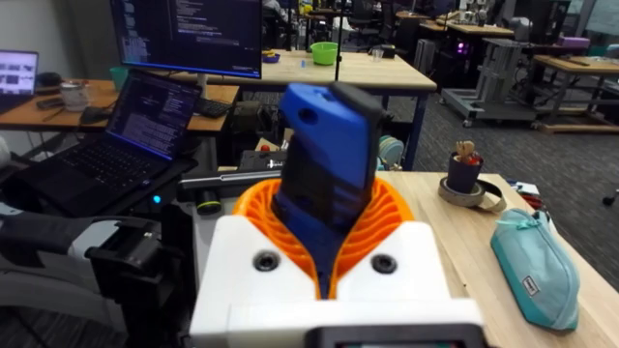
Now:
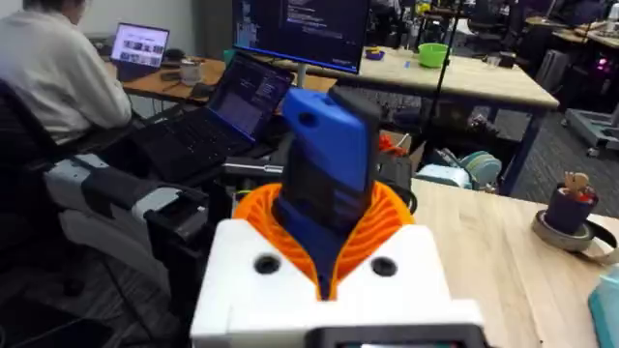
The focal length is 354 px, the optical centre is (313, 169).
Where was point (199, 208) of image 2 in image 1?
[146, 234]
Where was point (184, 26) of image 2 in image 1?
[53, 47]
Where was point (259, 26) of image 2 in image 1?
[148, 40]
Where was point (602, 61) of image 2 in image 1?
[460, 45]
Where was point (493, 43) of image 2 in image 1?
[373, 37]
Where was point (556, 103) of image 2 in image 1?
[434, 85]
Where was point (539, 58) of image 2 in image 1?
[413, 47]
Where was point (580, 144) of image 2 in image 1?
[457, 118]
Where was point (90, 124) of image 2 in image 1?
out of view
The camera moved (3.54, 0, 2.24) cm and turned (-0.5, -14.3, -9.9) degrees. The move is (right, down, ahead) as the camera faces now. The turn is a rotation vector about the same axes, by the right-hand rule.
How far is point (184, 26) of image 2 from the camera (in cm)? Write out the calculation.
In image 1: (53, 47)
Lens distortion: small
Without the rotation = (53, 47) rotated by (0.5, 14.3, 9.9) degrees = (190, 28)
Parallax in x = 190 - 184 = 6 px, too small to triangulate
Estimated depth ≈ 290.2 cm
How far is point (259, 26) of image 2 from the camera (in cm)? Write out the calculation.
In image 1: (148, 40)
Lens distortion: small
Without the rotation = (148, 40) rotated by (0.5, 14.3, 9.9) degrees = (268, 28)
Parallax in x = 268 - 259 = 9 px, too small to triangulate
Estimated depth ≈ 154.5 cm
